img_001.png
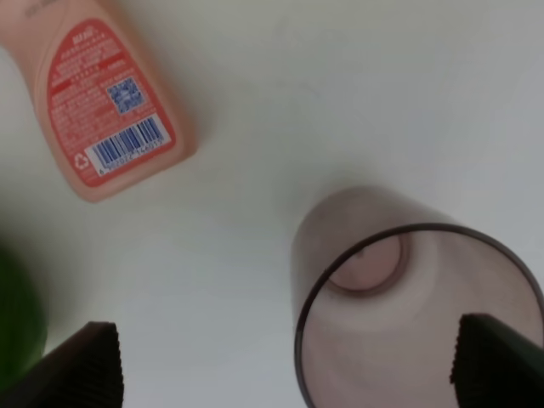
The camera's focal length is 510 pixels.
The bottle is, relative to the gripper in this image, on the left.
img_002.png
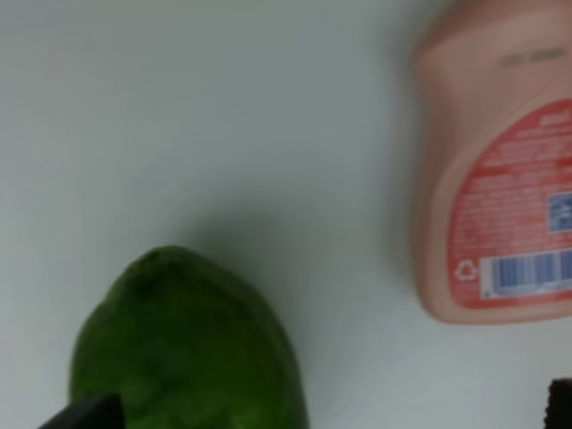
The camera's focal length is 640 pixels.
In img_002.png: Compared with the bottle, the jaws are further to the left in the image.
